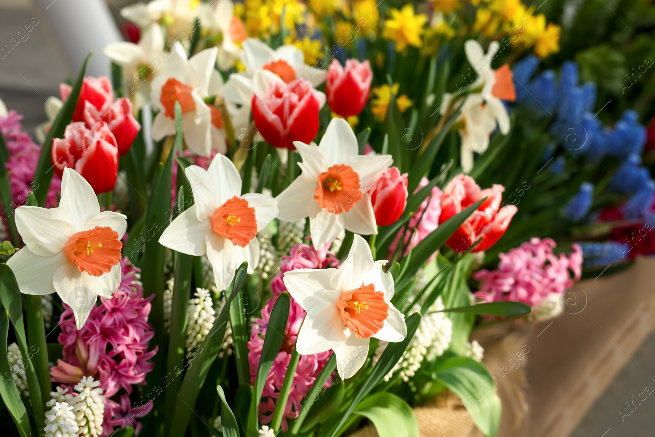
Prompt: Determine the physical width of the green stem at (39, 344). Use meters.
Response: 0.009 m

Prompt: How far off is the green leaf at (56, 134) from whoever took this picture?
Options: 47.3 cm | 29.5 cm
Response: 47.3 cm

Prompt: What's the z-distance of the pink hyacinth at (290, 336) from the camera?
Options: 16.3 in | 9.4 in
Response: 16.3 in

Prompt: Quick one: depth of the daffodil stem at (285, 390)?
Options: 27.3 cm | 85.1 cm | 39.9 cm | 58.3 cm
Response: 39.9 cm

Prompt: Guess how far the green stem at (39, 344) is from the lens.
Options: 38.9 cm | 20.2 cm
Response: 38.9 cm

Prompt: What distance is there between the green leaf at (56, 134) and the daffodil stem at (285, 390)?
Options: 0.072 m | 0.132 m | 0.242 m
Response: 0.242 m

